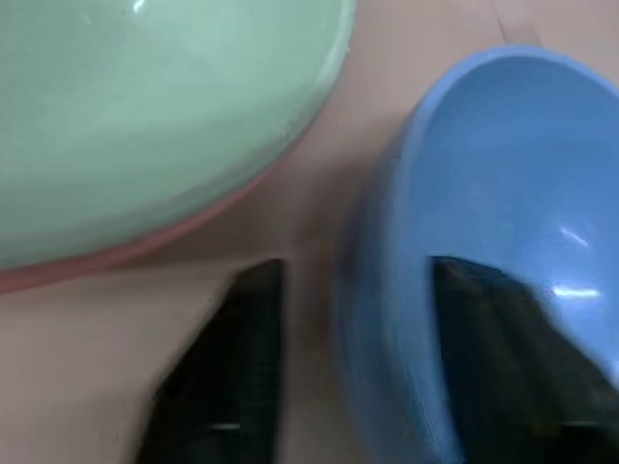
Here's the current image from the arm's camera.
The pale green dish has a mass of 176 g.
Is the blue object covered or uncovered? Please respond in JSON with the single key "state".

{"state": "uncovered"}

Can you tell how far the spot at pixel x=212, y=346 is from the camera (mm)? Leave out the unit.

72

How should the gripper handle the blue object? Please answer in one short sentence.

Close the fingers gently on its side wall near the rim and lift it steadily.

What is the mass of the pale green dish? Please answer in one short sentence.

The pale green dish has a mass of 176 g.

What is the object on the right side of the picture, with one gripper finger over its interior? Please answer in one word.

Bowl

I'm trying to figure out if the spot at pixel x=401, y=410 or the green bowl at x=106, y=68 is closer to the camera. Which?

spot at pixel x=401, y=410

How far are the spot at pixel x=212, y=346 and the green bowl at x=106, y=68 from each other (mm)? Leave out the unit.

77

